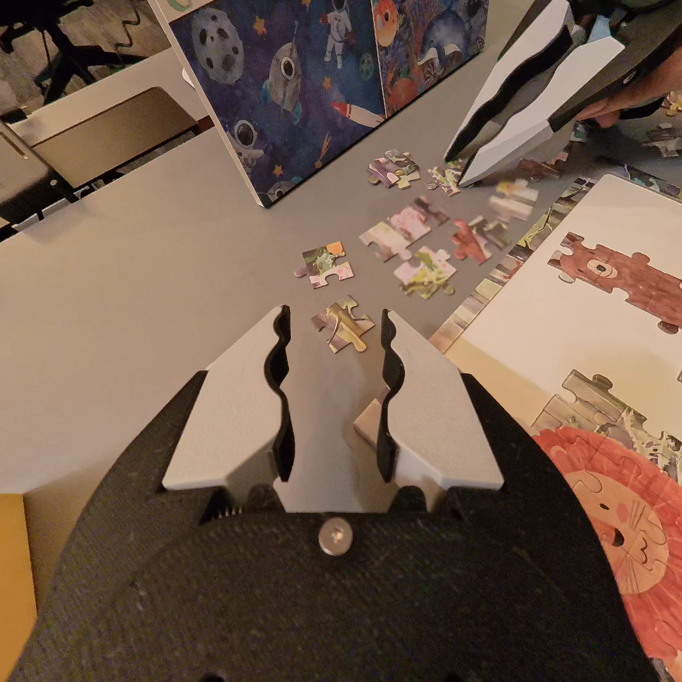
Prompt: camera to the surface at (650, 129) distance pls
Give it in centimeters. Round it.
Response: Relative to the camera, the surface at (650, 129) sits at a depth of 24 cm.

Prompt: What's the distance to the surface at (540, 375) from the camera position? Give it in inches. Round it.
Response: The surface at (540, 375) sits 7 in from the camera.

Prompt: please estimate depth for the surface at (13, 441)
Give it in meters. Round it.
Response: In this image, the depth of the surface at (13, 441) is roughly 0.18 m.

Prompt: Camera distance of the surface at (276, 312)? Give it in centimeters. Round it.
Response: The z-distance from the camera to the surface at (276, 312) is 13 cm.

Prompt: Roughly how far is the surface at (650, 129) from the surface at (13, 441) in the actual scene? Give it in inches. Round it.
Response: The distance of the surface at (650, 129) from the surface at (13, 441) is about 21 in.

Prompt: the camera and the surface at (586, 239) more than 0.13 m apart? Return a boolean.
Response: True

